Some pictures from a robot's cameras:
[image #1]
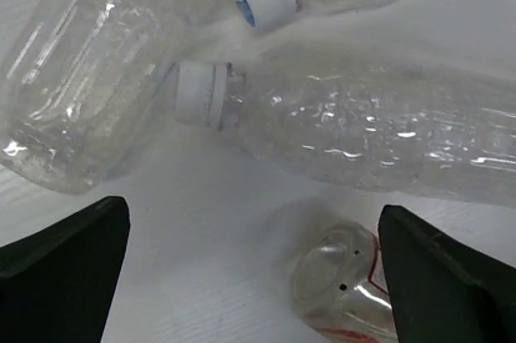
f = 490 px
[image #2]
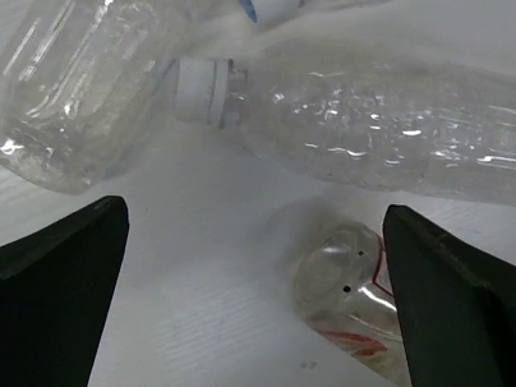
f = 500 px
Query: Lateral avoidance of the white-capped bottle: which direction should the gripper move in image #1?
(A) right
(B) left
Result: B
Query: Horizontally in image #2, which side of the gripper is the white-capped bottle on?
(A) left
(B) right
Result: B
